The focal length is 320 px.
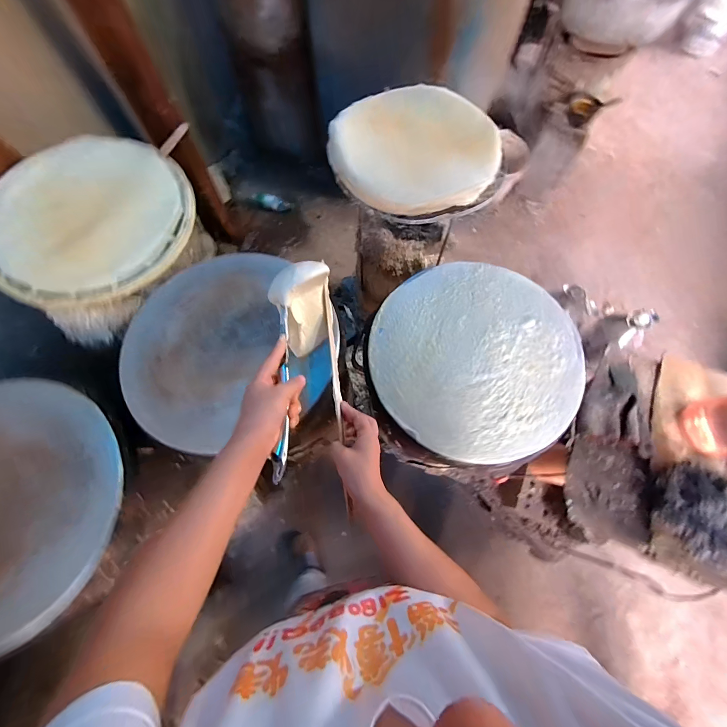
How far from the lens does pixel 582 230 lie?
168.3cm

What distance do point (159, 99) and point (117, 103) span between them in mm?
154

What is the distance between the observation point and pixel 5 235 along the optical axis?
2.029 feet

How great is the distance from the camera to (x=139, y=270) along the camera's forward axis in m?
0.629

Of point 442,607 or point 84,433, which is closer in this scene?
point 442,607

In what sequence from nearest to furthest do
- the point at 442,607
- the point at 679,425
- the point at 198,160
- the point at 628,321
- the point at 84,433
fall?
the point at 442,607 < the point at 84,433 < the point at 679,425 < the point at 628,321 < the point at 198,160

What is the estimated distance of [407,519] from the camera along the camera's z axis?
419 mm

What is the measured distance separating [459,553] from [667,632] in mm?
776

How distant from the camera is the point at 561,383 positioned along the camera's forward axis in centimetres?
55.9

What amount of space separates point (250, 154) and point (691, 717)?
292.7 cm

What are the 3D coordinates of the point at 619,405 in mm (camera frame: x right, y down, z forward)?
(495, 81, 625)

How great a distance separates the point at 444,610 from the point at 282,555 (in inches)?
45.17

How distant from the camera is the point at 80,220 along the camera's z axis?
2.146 feet

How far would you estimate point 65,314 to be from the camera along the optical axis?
0.614 metres

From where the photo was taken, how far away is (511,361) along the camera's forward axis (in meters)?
0.568

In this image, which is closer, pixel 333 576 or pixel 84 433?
pixel 84 433

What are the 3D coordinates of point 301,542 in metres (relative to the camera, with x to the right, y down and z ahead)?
(-0.235, 0.676, 1.215)

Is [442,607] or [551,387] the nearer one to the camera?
[442,607]

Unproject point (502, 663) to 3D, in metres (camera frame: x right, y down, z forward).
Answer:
(0.102, 0.220, 0.236)

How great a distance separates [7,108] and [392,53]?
4.130 feet

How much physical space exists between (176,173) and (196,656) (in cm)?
140.7

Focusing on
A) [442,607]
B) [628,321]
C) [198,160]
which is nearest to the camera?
[442,607]

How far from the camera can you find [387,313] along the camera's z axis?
24.02 inches
